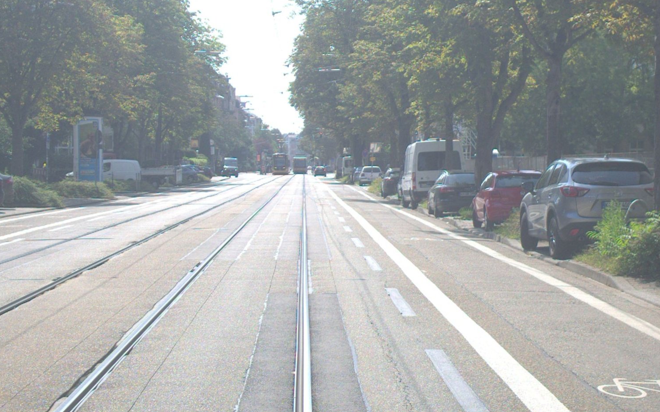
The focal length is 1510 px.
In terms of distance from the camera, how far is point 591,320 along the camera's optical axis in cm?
1494

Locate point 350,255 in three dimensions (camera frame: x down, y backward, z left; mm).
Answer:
(778, -23797, -317)

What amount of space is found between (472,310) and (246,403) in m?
6.45

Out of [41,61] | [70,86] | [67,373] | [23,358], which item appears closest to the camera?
[67,373]

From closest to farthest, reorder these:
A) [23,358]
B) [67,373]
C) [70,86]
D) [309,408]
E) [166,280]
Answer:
[309,408], [67,373], [23,358], [166,280], [70,86]

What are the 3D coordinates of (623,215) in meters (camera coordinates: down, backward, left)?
(0.13, -21.56, -4.19)

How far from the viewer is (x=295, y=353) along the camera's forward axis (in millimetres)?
11738

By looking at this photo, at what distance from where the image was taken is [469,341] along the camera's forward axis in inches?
504

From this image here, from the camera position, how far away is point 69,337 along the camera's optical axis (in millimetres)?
12838

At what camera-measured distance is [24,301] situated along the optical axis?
16.2 meters

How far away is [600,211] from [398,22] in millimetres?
36870

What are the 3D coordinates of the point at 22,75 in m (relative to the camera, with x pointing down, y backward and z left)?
(-5.37, -62.34, 12.66)

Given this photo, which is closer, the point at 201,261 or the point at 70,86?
the point at 201,261

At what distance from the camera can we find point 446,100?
61.7 meters

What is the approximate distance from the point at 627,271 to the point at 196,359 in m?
9.74

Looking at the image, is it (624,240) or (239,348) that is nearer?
(239,348)

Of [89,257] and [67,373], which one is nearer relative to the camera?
[67,373]

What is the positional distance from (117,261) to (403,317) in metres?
8.89

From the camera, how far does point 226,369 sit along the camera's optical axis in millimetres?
11068

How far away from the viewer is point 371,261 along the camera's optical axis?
895 inches

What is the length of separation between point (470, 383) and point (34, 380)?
3.02 m

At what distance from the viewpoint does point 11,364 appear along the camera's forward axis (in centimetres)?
1119

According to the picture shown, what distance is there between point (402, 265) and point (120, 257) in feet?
14.7
